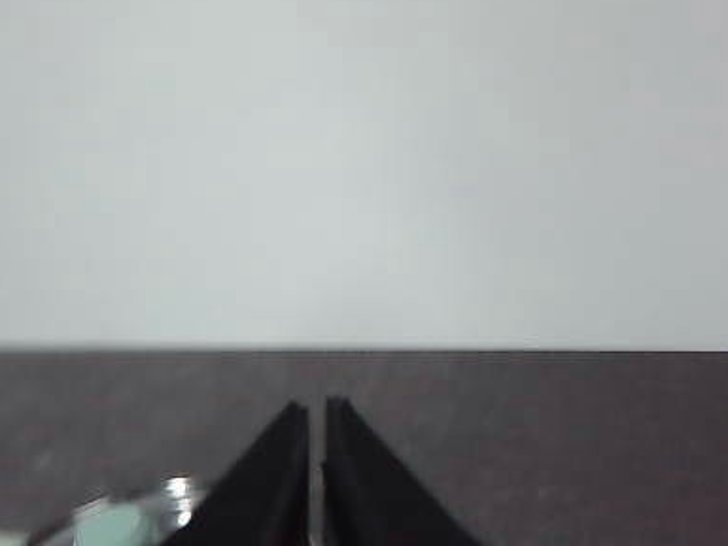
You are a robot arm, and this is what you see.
<question>How far is the spot at pixel column 314, row 316 from the spot at pixel column 511, row 297, in metres? No need to be exact. Tell me briefly.</question>
<answer>Just about 0.20 metres.</answer>
<question>distance camera the spot at pixel column 469, row 82
Measure in metres. No need to be exact. Tell me briefly.</question>
<answer>Estimated at 0.71 metres.</answer>
<question>Depth of the spot at pixel column 530, row 252 from the viewer, in metres? No need to be exact. Tell me briefly.</question>
<answer>0.76 metres or so.</answer>
<question>Hey, which is nearer the camera, the spot at pixel column 511, row 297 or the spot at pixel column 17, row 265? Tell me briefly.</question>
<answer>The spot at pixel column 511, row 297 is closer.</answer>
